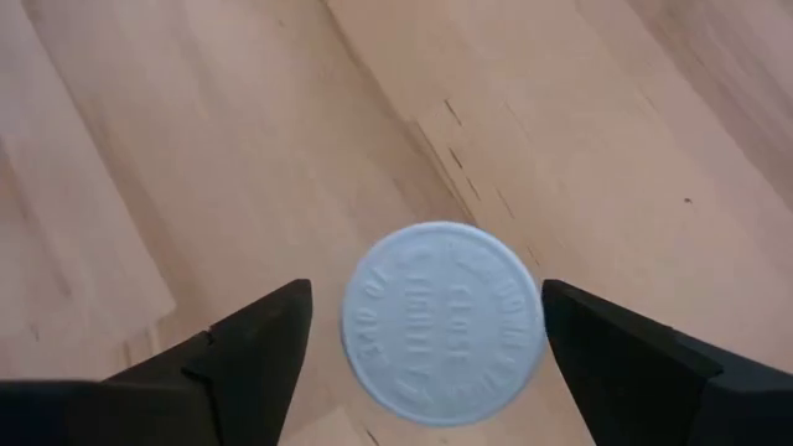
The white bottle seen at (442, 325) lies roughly 24 mm from the fingertips.
